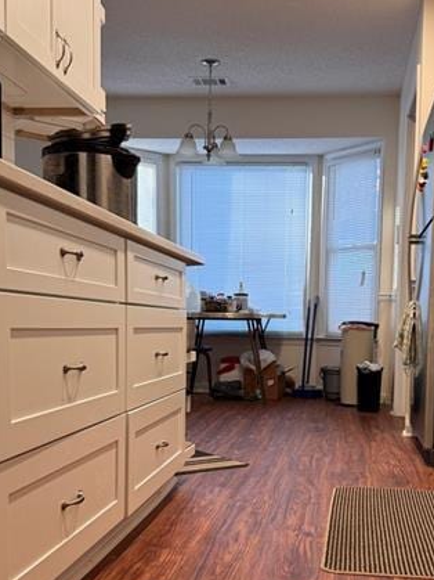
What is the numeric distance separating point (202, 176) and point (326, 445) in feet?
12.3

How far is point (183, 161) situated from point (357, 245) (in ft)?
6.08

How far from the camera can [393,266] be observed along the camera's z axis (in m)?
5.51

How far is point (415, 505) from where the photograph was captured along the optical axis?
87.7 inches

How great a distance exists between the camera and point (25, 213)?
4.14 ft

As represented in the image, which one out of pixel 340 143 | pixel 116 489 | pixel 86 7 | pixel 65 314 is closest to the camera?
pixel 65 314

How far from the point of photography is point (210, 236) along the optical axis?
21.7 feet

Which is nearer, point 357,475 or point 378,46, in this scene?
point 357,475

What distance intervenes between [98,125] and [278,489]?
4.91 feet

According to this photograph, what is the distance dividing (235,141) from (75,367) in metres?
4.85

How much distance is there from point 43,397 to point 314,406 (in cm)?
424

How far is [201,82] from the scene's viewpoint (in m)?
5.70

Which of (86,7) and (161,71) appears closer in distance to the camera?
(86,7)

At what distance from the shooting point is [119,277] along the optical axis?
1802 millimetres

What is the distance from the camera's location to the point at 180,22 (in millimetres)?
4629

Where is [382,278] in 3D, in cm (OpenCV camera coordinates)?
(139, -9, 563)

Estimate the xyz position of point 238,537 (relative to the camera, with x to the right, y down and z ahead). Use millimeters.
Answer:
(60, 723, 1912)

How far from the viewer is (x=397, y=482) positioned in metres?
2.60

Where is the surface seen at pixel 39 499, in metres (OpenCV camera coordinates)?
(-0.33, 0.39, 1.27)

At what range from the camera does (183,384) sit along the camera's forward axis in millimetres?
2490

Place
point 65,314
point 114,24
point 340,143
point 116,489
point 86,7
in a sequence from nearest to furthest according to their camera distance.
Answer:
point 65,314 < point 116,489 < point 86,7 < point 114,24 < point 340,143

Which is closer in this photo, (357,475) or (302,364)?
(357,475)

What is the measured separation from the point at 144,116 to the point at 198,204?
0.95 m
